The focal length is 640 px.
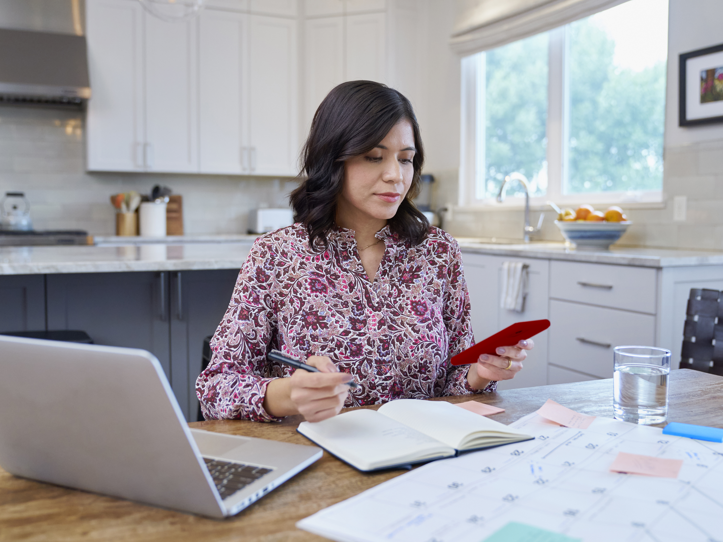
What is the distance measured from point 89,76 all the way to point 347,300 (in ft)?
11.8

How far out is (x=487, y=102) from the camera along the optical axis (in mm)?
4385

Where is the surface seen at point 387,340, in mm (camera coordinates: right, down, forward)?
(51, 135, 1251)

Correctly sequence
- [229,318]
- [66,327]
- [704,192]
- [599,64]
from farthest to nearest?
[599,64]
[704,192]
[66,327]
[229,318]

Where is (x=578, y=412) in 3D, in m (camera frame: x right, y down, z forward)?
(0.34, 0.22, 1.00)

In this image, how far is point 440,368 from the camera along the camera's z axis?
4.26ft

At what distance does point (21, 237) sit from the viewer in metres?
3.85

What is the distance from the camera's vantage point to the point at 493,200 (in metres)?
4.28

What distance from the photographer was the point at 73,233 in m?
4.16

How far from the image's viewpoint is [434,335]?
1.29m

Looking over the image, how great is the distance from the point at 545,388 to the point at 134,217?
3820mm

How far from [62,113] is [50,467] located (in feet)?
14.0

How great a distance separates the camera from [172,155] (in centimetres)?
438

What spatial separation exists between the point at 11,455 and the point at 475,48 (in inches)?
160

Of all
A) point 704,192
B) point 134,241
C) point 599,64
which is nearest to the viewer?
point 704,192

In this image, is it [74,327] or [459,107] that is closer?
[74,327]

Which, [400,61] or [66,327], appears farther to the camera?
[400,61]

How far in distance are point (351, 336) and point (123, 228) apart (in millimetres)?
3595

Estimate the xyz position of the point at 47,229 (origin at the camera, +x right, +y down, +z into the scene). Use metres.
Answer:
(-2.16, -0.28, 4.42)

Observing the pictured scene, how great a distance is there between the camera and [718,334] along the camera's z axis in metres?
1.48

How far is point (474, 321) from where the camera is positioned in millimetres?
3461

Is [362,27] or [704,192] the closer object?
[704,192]

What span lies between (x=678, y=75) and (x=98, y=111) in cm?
341
